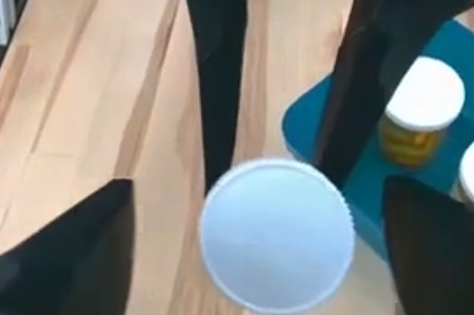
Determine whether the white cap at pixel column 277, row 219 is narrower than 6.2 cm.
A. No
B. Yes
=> B
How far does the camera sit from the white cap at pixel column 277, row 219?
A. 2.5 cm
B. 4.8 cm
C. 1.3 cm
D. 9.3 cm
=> D
